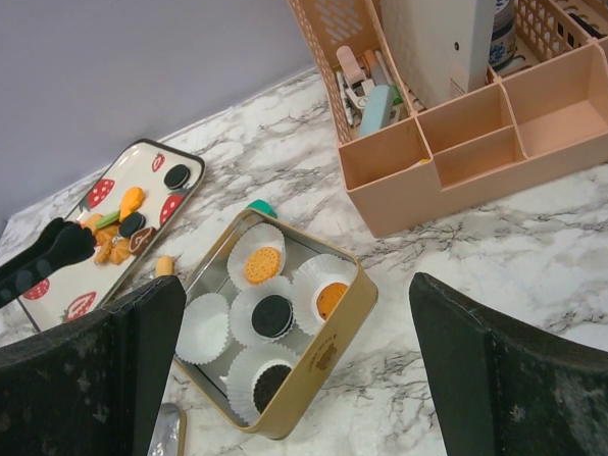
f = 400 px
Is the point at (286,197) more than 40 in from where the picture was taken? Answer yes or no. no
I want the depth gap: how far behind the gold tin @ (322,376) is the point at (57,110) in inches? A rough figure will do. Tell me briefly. About 13 in.
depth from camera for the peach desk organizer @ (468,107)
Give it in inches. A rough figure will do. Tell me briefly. It's about 15 in away.
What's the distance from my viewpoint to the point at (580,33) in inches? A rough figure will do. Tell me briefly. Roughly 14 in.
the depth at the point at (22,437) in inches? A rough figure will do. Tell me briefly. That's 3 in.
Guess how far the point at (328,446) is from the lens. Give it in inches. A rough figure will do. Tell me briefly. I'd estimate 14 in.
